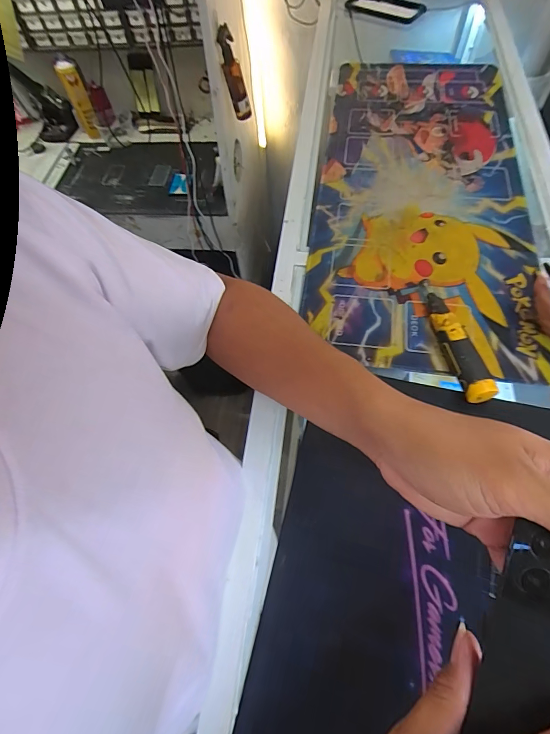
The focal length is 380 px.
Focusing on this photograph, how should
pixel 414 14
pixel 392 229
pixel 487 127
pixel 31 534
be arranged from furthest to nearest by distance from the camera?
pixel 414 14
pixel 487 127
pixel 392 229
pixel 31 534

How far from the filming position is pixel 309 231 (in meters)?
0.537

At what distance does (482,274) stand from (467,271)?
0.019 metres

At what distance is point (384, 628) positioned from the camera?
30.7cm

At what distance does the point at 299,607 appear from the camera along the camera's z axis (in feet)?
1.077

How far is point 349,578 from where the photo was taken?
13.15 inches

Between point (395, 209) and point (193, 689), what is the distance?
58.1 centimetres

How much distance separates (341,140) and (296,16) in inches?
19.98

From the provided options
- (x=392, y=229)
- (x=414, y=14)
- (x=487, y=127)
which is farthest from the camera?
(x=414, y=14)

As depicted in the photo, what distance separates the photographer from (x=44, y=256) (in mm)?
210

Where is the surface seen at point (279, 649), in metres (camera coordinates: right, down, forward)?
(0.004, 0.236, 0.314)

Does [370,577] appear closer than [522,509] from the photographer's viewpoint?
No

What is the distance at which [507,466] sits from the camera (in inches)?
7.23

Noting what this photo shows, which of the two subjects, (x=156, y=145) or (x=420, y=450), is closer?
(x=420, y=450)

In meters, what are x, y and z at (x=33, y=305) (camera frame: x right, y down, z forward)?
(-0.129, -0.033, 0.201)

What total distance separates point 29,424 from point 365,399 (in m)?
0.188

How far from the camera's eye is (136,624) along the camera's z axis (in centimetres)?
20.8

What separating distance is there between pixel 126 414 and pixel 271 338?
0.136 m

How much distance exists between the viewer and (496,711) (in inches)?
7.61

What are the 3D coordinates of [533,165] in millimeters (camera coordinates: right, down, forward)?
(400, -311, 580)

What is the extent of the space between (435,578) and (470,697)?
140 millimetres

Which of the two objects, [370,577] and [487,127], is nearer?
[370,577]

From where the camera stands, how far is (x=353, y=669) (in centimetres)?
29.6
